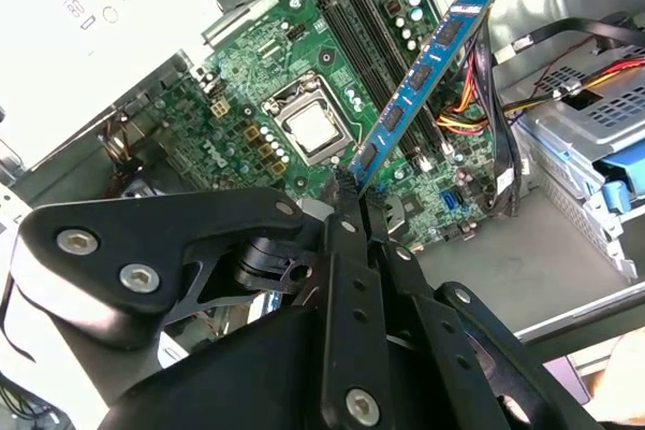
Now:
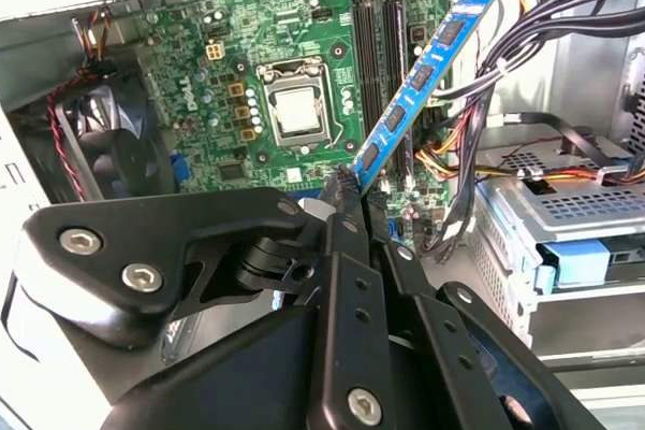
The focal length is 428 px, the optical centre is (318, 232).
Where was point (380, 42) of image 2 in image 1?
[361, 31]
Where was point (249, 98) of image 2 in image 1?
[266, 135]
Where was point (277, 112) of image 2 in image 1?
[295, 136]
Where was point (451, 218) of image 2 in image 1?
[499, 169]
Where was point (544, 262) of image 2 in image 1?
[608, 180]
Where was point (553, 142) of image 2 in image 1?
[586, 44]
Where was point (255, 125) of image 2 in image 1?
[281, 156]
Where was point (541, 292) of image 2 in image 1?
[619, 212]
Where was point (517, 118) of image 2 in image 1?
[528, 40]
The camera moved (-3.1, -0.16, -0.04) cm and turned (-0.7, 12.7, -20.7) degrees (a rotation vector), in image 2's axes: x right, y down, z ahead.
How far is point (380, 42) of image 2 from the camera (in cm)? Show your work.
Match in image 1: (361, 31)
Lens distortion: small
With the camera's turn undone = (361, 31) rotated by (0.7, -12.7, 20.7) degrees = (337, 39)
Parallax in x = 337 − 380 = -43 px
Pixels from centre = 337 − 318 = 19 px
Depth = (focal length × move right − pixels from centre × move ahead) ÷ parallax = (428 × (-3.1) − 19 × (-0.04)) ÷ (-43) = (-1326.8 − (-0.76)) ÷ (-43) = -1326.04 ÷ (-43) = 30.8 cm
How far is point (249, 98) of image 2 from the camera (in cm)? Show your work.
Match in image 1: (266, 135)
Lens distortion: small
With the camera's turn undone = (266, 135) rotated by (0.7, -12.7, 20.7) degrees = (209, 95)
Parallax in x = 209 − 249 = -40 px
Pixels from centre = 209 − 318 = -109 px
Depth = (focal length × move right − pixels from centre × move ahead) ÷ parallax = (428 × (-3.1) − (-109) × (-0.04)) ÷ (-40) = (-1326.8 − 4.36) ÷ (-40) = -1331.16 ÷ (-40) = 33.3 cm
